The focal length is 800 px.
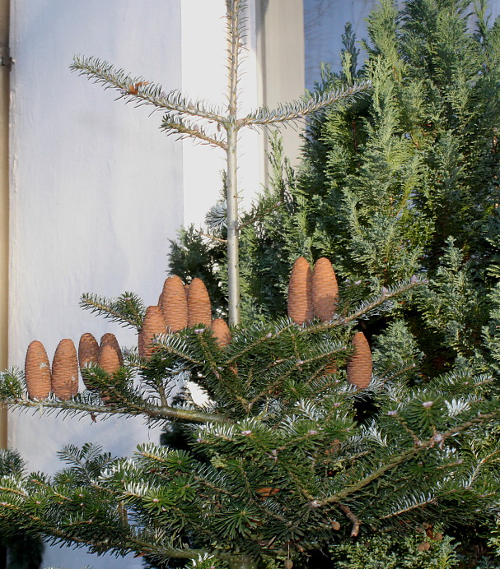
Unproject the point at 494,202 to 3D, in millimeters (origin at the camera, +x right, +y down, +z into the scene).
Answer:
(648, -217, 2122)

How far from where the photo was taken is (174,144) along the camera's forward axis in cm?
309

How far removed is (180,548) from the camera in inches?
61.1

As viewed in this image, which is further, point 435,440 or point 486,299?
point 486,299

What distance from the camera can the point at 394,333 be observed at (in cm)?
204

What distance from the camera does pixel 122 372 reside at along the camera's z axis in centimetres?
139

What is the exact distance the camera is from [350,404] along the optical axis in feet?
4.50

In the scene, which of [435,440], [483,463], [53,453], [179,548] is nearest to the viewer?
[435,440]

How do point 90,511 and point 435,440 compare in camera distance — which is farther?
point 90,511

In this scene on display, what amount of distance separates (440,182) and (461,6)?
1.95 ft

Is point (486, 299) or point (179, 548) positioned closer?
point (179, 548)

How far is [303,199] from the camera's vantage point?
7.76 feet

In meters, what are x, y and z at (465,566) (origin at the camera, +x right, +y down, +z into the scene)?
(0.53, 0.70, 1.95)

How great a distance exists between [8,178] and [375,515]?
9.88 ft

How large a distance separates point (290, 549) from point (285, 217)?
1111 mm

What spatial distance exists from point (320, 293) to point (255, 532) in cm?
45

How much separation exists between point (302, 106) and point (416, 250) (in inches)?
22.6

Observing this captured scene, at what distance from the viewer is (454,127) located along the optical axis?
7.27ft

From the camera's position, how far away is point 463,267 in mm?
2105

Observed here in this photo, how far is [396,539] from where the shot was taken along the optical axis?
5.54 feet

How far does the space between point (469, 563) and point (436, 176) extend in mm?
1011

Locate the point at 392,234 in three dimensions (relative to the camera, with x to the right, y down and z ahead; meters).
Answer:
(0.37, -0.13, 2.10)

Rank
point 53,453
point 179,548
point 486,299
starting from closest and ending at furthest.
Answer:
point 179,548, point 486,299, point 53,453
